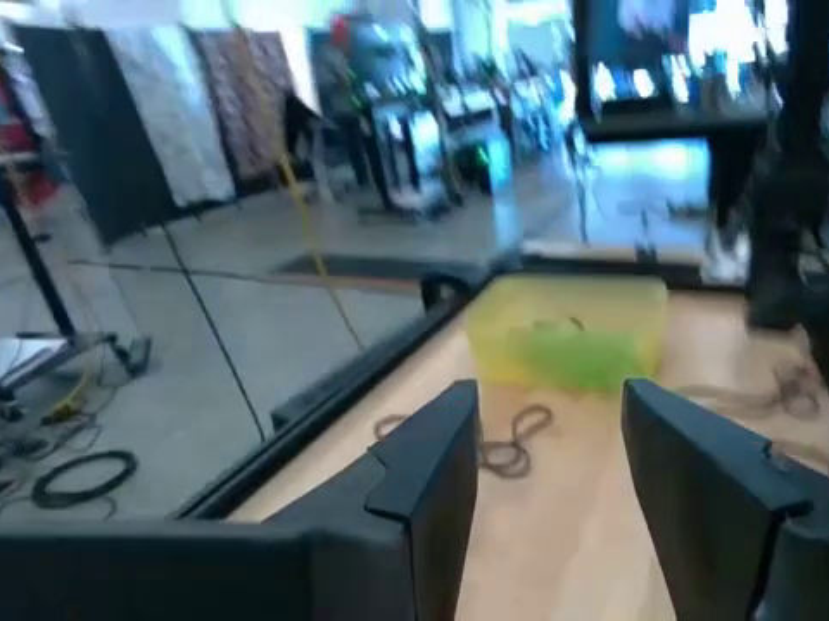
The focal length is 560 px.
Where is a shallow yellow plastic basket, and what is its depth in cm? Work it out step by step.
Position in the image: (532, 333)
Opposite edges: (466, 331), (662, 334)
Apparent span = sqrt((662 - 466)^2 + (334 - 331)^2) = 196 px
Actual span: about 18.0 cm
Depth = focal length * actual span / apparent span = 560 * 18.0 / 196 = 51.4 cm
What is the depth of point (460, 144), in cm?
464.8
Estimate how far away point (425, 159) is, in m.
4.570
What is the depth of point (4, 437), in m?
2.140
